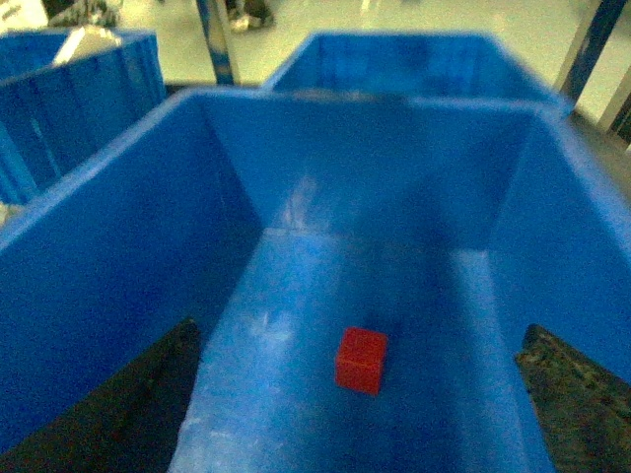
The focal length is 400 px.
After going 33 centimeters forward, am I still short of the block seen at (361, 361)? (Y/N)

N

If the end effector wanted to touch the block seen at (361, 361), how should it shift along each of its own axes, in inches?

The TCP reaches the block seen at (361, 361) after a tool-frame translation of 0.6 inches to the right, 6.2 inches down and 5.5 inches forward.

